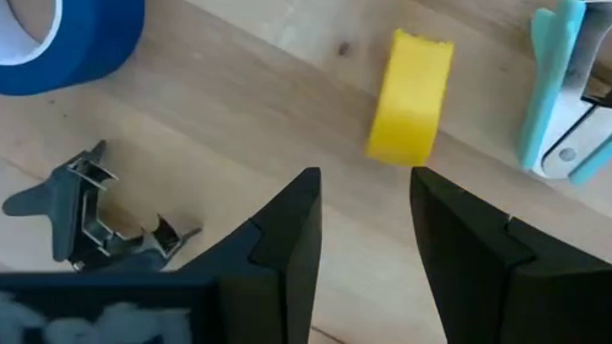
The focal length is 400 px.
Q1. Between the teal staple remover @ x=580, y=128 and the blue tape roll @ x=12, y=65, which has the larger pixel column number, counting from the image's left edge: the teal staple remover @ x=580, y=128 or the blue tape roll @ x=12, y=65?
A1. The teal staple remover.

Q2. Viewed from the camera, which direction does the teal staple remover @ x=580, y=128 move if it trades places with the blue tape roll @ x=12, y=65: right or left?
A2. Left.

